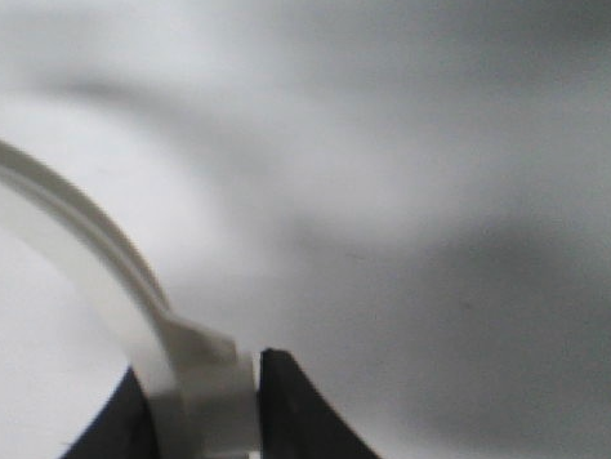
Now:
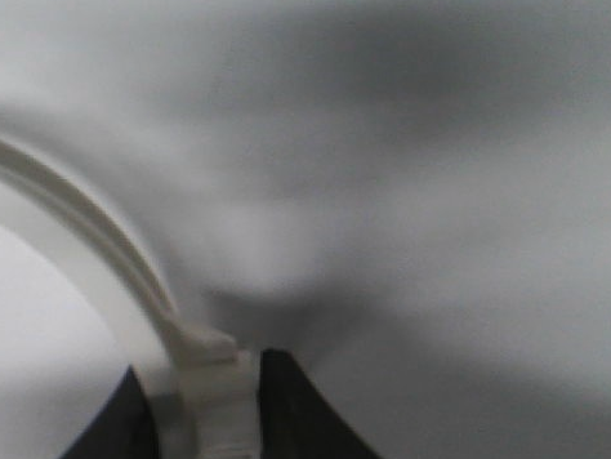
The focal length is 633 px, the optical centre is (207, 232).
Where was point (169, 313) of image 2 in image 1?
moved
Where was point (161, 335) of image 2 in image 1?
moved
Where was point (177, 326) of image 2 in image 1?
moved
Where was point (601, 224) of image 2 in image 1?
out of view
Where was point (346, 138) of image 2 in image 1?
out of view
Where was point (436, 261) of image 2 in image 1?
out of view
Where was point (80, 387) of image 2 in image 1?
out of view
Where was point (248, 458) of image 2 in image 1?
on the gripper
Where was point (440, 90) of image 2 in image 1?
out of view
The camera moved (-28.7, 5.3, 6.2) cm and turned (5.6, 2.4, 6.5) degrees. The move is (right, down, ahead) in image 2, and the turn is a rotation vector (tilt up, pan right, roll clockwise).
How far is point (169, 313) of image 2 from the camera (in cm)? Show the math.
Same point in image 1: it moved, so can't triangulate
Depth ≈ 10.6 cm
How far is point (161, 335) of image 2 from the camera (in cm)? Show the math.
Same point in image 1: it moved, so can't triangulate
Depth ≈ 10.0 cm
